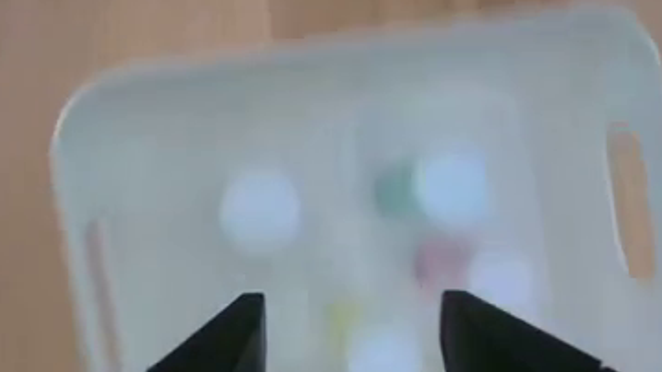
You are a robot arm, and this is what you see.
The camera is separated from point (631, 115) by 23.1 cm.
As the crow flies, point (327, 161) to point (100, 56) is 10.6 cm.
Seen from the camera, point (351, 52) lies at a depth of 22.5 cm.
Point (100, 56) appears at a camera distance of 25.1 cm.
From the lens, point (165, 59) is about 25.5 cm away.
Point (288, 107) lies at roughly 26.0 cm from the camera.
